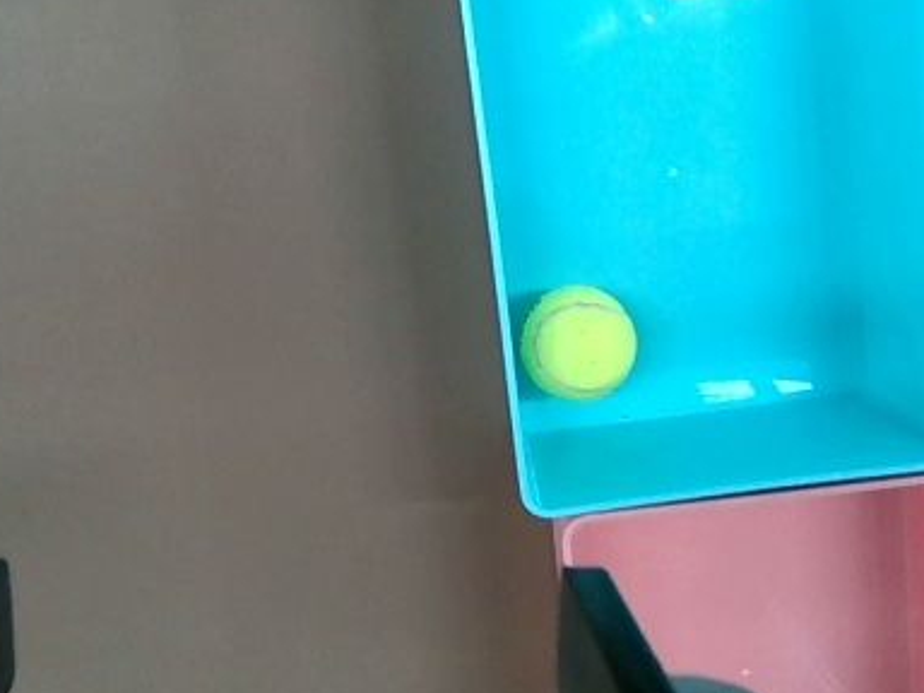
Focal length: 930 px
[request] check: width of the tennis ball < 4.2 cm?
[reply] No.
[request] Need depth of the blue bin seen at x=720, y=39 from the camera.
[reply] 53.9 cm.
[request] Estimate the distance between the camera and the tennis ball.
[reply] 51.2 cm.
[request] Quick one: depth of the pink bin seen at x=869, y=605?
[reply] 58.3 cm.
